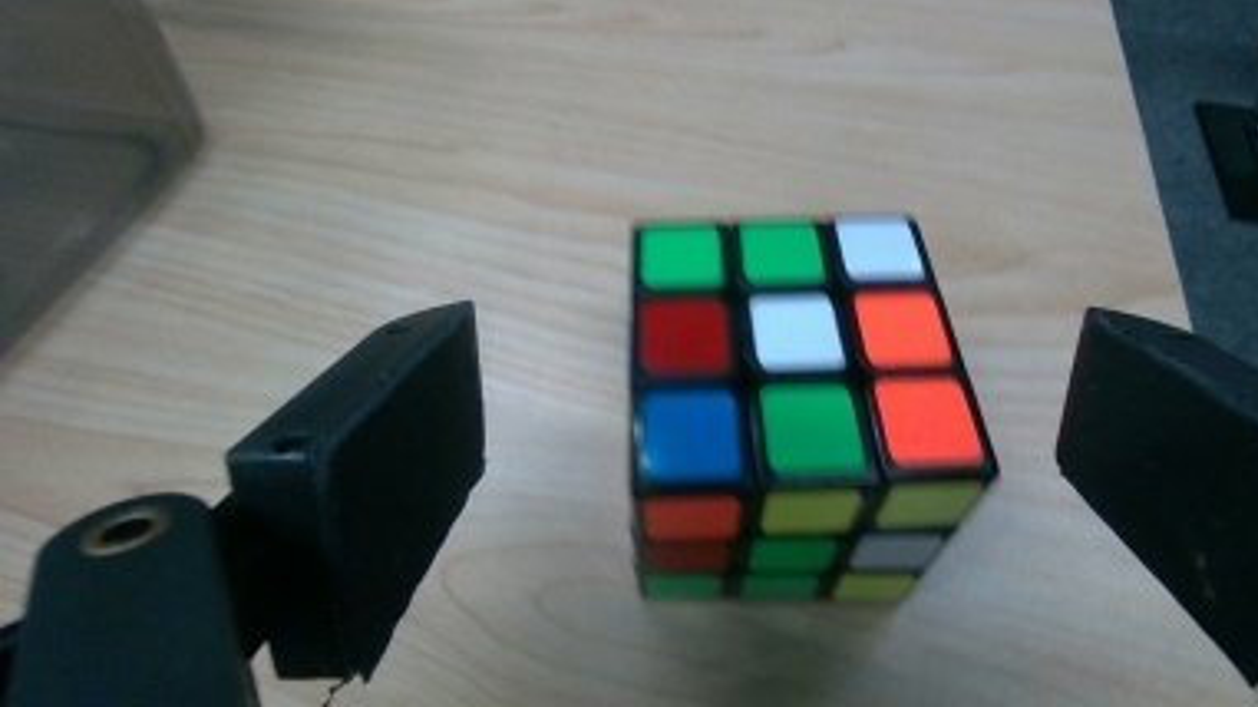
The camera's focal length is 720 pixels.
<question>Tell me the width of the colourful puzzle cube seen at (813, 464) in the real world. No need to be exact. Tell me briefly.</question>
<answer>Around 54mm across.</answer>
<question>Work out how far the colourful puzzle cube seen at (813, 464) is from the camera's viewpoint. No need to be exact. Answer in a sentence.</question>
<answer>Its depth is about 107mm.</answer>
